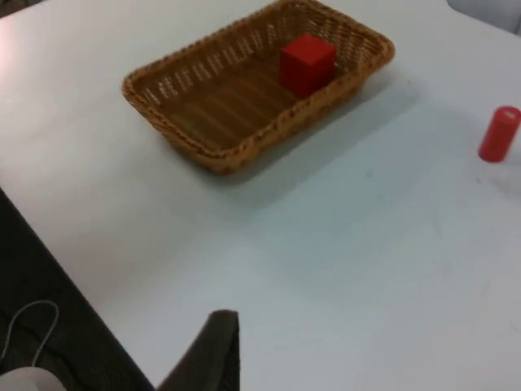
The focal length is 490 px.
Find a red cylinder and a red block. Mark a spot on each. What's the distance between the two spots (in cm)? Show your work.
Red cylinder: at (505, 121), depth ≈ 50.5 cm
Red block: at (308, 59), depth ≈ 58.0 cm
Difference across the image ≈ 21.1 cm
Depth difference = 58.0 - 50.5 = 7.5 cm
Distance = √(difference across the image² + depth difference²) = √(21.1² + 7.5²) = 22.4 cm
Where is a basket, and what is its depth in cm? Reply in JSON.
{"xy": [214, 97], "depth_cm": 63.0}
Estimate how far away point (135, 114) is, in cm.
63.7
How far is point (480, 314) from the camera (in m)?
0.433
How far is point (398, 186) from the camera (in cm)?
53.4
